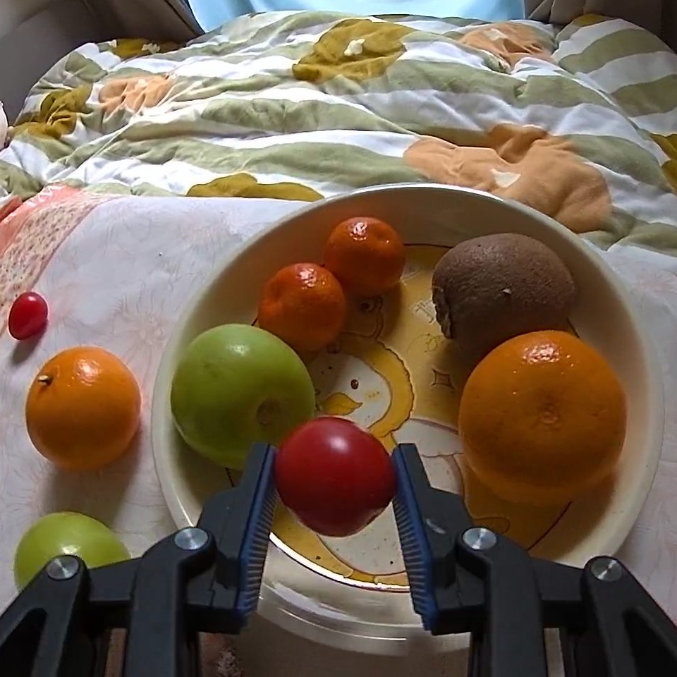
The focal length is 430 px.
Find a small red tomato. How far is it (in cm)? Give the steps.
Location: (336, 475)
Edges: (291, 432), (376, 517)
Apparent size = sqrt((376 - 291)^2 + (517 - 432)^2) = 120 px
True size: about 3.1 cm
Depth = focal length * true size / apparent size = 430 * 3.1 / 120 = 11.1 cm
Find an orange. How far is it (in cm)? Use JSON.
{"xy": [543, 408], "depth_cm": 11.5}
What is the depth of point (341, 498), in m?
0.10
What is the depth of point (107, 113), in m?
0.86
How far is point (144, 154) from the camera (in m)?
0.75
